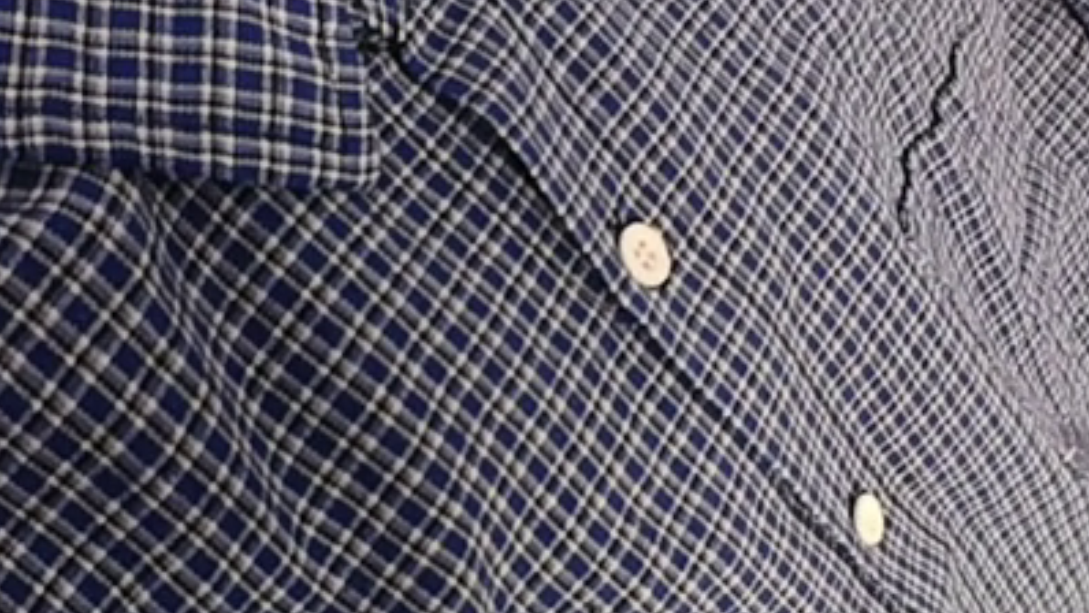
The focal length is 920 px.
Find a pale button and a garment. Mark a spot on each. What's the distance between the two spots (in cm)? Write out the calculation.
Pale button: at (647, 253), depth ~ 18.9 cm
Garment: at (562, 403), depth ~ 17.7 cm
Offset across the image ~ 3.7 cm
Depth offset = 18.9 - 17.7 = 1.2 cm
Distance = sqrt(offset across the image**2 + depth offset**2) = sqrt(3.7**2 + 1.2**2) = 3.9 cm
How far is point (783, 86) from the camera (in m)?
0.213
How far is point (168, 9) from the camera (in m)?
0.131
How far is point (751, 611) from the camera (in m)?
0.201
